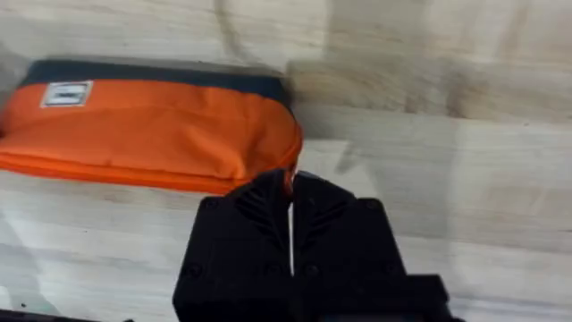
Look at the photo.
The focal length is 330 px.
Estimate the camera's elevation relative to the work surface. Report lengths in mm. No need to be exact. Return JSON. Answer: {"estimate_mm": 255}
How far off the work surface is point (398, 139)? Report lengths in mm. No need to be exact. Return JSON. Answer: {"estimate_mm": 0}
